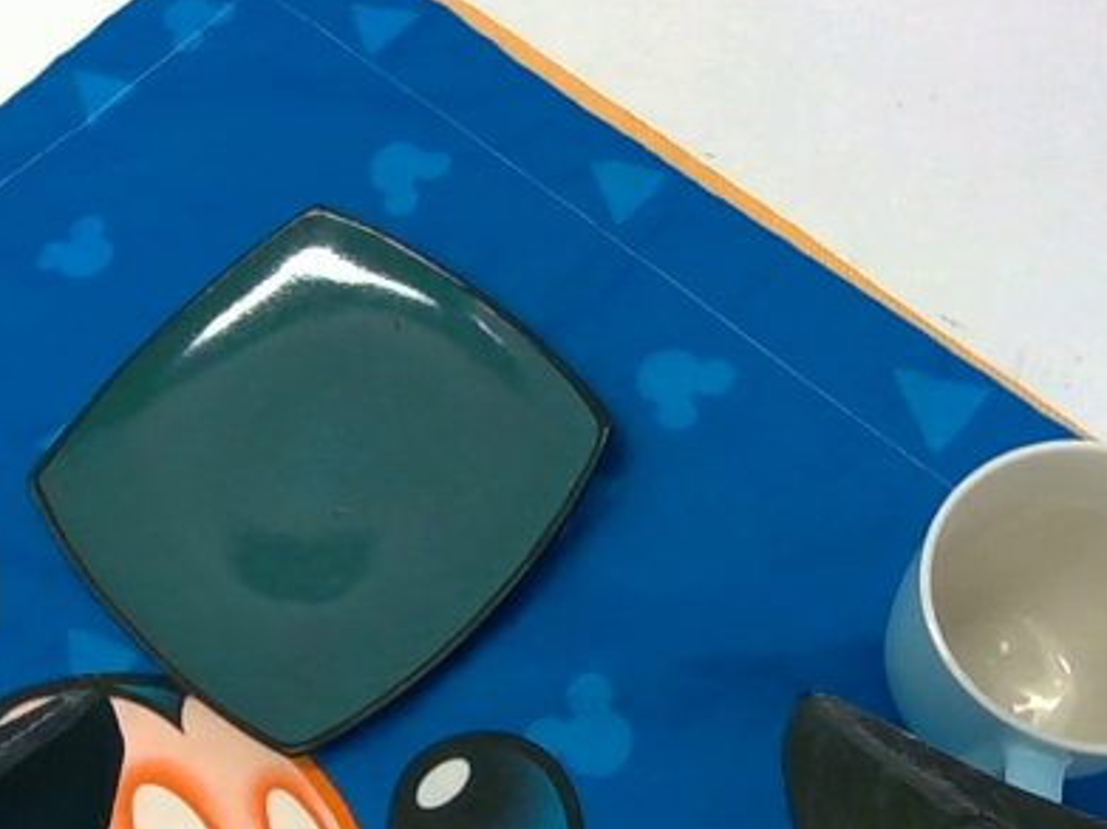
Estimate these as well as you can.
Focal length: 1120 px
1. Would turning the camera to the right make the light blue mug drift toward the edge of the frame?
No
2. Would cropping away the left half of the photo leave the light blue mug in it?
Yes
